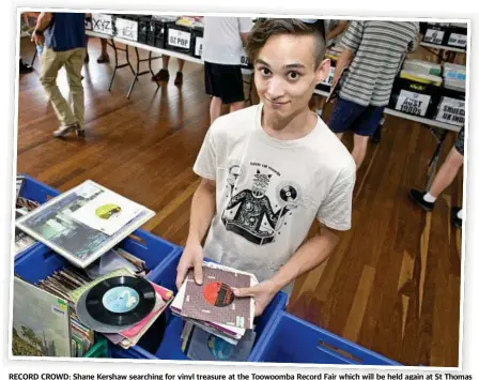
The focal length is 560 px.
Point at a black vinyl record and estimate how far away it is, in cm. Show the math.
Pixel: (121, 300)
Opposite edges: (86, 305), (155, 295)
Apparent size = sqrt((155 - 86)**2 + (305 - 295)**2) = 70 px
Real size ~ 17.3 cm
Depth = focal length * real size / apparent size = 560 * 17.3 / 70 = 138.4 cm
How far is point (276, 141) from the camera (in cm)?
142.2
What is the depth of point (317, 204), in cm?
146.2
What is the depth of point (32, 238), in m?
1.592
